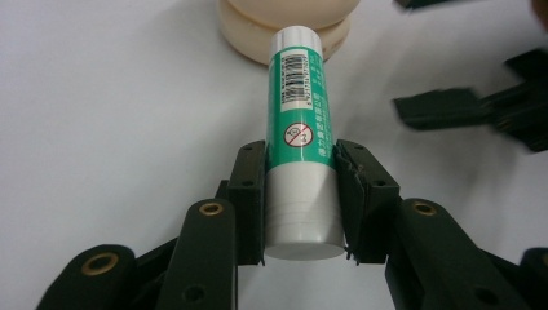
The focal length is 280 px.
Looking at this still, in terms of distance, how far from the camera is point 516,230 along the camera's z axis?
0.171 m

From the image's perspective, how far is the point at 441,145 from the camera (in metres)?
0.197

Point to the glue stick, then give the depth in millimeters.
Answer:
(301,149), 81 millimeters

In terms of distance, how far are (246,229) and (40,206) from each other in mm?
136

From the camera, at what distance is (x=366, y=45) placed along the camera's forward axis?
241 millimetres

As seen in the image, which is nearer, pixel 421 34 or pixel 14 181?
pixel 14 181

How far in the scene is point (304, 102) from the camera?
0.295ft

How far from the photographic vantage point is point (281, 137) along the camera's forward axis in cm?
8.5

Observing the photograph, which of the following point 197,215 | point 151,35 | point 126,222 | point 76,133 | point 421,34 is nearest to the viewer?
point 197,215

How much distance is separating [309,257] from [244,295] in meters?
0.068

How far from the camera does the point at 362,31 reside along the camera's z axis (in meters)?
0.250

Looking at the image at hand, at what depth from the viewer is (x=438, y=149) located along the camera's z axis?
0.195 m

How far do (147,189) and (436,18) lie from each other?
301 millimetres

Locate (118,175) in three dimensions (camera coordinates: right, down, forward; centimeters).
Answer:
(-8.8, 1.1, 15.8)

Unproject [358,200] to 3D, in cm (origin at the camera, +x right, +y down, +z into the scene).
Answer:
(2.2, 1.2, 7.2)

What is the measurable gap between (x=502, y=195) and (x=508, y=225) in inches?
0.79

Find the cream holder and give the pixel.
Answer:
(284,25)

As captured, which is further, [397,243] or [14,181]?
[14,181]

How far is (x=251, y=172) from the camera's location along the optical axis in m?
0.076
